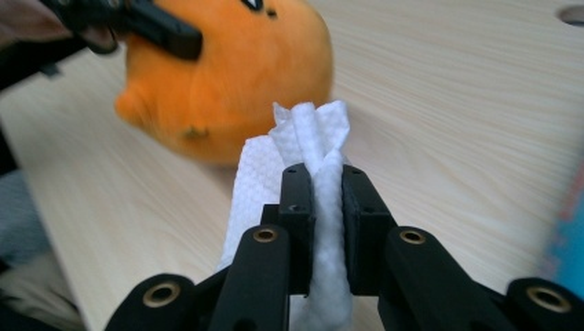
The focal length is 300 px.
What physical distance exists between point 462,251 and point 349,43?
267 millimetres

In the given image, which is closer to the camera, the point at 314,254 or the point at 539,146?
the point at 314,254

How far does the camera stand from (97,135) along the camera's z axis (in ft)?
1.082

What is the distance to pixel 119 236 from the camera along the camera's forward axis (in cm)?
23.8

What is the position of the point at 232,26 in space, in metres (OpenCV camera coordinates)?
(-0.034, -0.080, 0.172)

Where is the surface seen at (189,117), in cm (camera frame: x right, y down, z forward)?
(-6.1, -2.8, 17.9)

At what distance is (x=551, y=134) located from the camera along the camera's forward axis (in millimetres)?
227

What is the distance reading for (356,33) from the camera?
369 mm

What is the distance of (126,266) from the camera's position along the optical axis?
220 mm

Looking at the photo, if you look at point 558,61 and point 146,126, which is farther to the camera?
point 558,61

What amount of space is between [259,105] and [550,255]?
0.606 ft

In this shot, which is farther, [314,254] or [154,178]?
[154,178]

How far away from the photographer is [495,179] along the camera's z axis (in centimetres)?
21.1

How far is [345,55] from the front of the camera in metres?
0.343

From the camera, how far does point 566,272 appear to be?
135 millimetres

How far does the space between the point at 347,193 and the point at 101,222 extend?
244 mm

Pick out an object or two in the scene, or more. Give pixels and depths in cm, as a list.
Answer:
- wipe [313,135]: 11.7 cm
- toy [227,76]: 17.5 cm

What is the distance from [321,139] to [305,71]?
82mm
